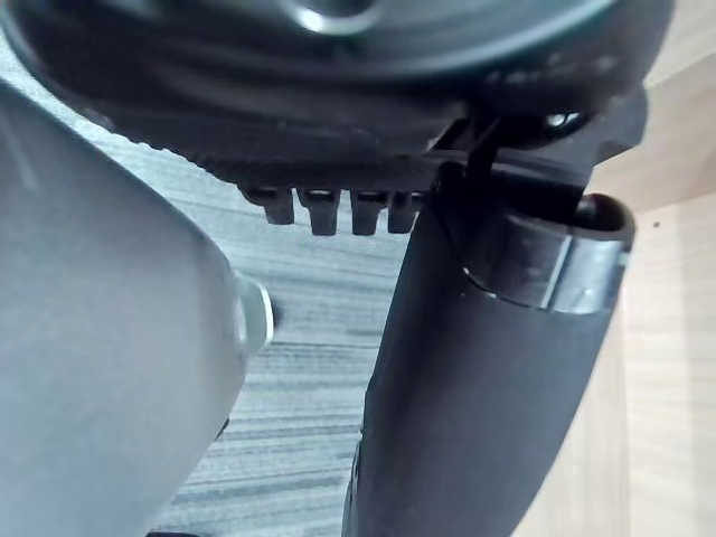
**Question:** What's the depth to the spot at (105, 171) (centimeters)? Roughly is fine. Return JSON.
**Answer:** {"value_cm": 8}

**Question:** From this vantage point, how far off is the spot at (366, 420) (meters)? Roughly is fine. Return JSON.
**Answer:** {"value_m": 0.07}

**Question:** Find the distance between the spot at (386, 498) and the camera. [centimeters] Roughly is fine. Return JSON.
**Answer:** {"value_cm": 6}

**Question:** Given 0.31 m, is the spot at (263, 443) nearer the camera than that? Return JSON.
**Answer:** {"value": false}

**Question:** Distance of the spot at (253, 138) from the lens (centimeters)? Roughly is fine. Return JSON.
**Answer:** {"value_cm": 5}

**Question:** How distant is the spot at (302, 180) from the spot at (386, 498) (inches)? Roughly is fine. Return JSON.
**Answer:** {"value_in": 3}

